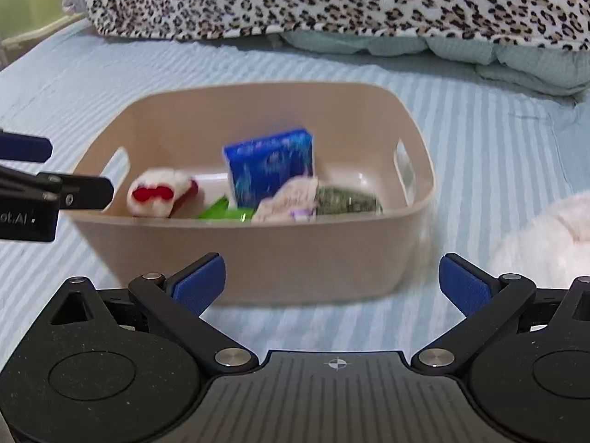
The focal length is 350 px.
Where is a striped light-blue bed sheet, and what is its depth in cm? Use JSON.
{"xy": [506, 151], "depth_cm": 44.9}
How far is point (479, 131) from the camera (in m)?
0.483
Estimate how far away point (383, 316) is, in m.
0.272
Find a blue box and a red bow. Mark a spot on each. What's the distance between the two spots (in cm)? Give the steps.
Blue box: pixel (260, 164), depth ≈ 34.1 cm
Red bow: pixel (142, 193), depth ≈ 27.4 cm
Offset in the image plane ≈ 10.1 cm
Depth offset = 34.1 - 27.4 = 6.7 cm
Total distance = √(offset in the image plane² + depth offset²) = √(10.1² + 6.7²) = 12.1 cm
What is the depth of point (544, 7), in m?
0.462
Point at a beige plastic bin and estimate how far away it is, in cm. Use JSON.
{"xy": [368, 141], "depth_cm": 38.2}
